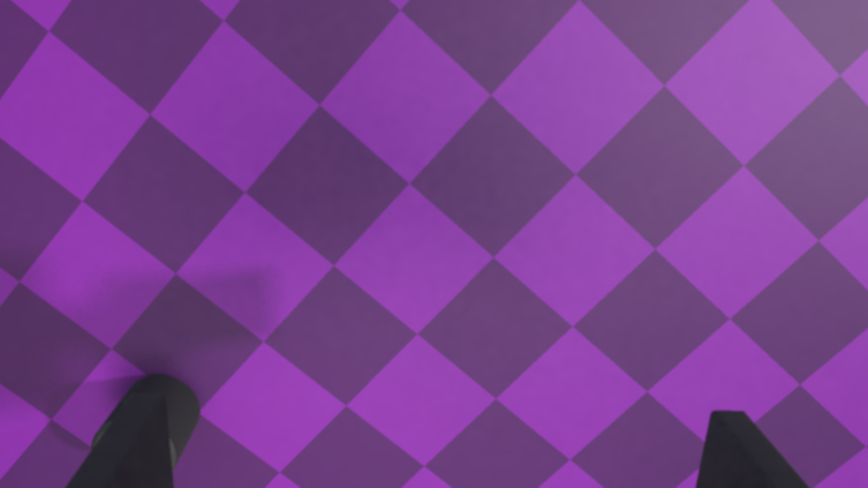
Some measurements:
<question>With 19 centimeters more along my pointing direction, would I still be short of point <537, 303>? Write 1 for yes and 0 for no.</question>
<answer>0</answer>
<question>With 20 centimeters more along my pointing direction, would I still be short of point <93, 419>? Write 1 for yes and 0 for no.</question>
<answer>0</answer>
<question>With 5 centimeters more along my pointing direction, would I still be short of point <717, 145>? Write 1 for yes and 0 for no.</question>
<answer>1</answer>
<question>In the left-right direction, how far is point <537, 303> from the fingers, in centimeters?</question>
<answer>right by 4</answer>
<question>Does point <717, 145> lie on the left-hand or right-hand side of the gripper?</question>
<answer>right</answer>
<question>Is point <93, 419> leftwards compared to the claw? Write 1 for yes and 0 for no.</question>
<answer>1</answer>
